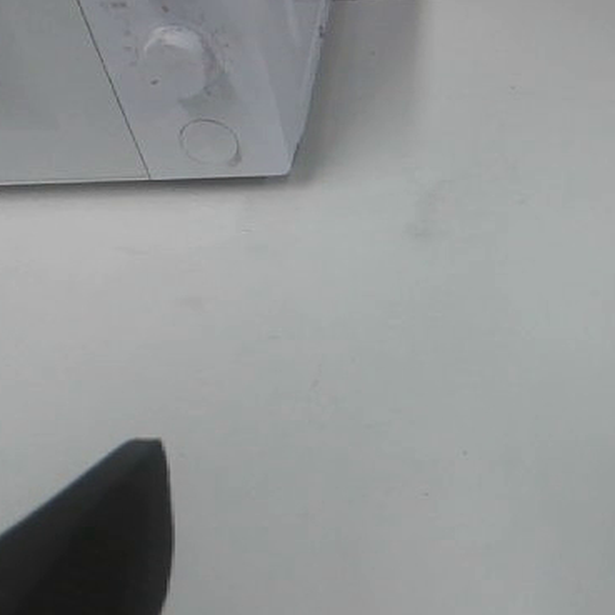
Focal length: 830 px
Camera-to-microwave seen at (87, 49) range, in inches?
Approx. 18.4 inches
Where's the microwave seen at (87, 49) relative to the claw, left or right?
Left
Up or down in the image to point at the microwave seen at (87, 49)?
Up
